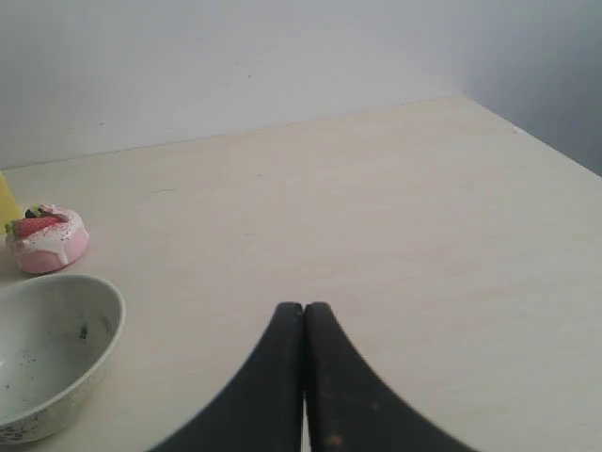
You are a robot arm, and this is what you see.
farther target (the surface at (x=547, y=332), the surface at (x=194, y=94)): The surface at (x=194, y=94)
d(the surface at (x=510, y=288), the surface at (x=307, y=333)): 12.5 inches
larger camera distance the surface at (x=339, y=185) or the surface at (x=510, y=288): The surface at (x=339, y=185)
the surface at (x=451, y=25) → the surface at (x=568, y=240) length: 15.0 inches
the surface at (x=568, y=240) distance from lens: 16.3 inches
